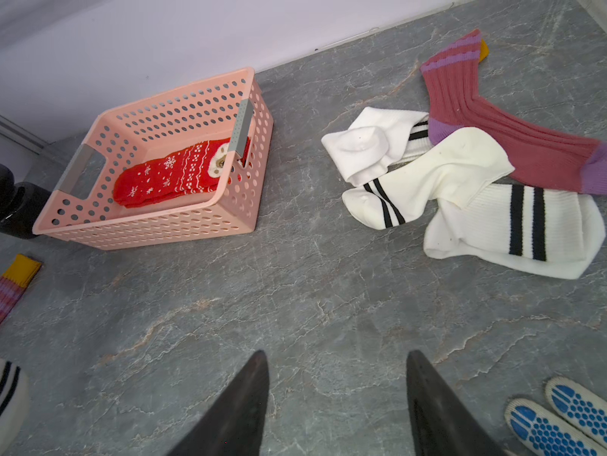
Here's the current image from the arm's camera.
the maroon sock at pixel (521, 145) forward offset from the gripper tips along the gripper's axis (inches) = 8.6
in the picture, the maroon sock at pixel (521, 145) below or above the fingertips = above
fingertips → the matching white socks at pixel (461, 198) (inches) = 8.6
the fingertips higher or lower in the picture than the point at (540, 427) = higher
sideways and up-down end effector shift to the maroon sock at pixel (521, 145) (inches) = right: 7.8 and up: 1.3
